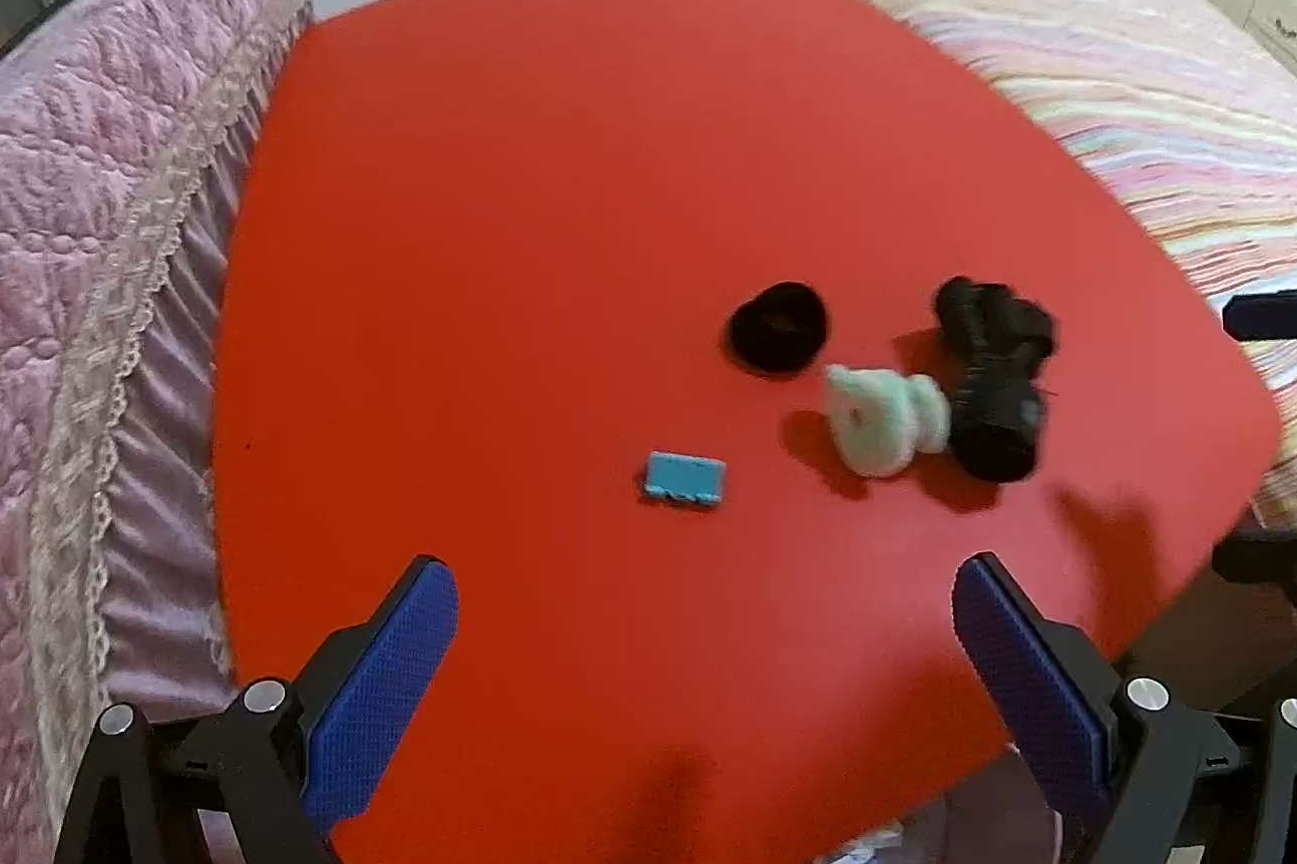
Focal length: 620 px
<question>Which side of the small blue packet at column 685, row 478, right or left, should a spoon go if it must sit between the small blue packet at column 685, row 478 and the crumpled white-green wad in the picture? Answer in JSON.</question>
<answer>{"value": "right"}</answer>
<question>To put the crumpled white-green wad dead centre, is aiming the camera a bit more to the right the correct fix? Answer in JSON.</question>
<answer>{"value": "yes"}</answer>
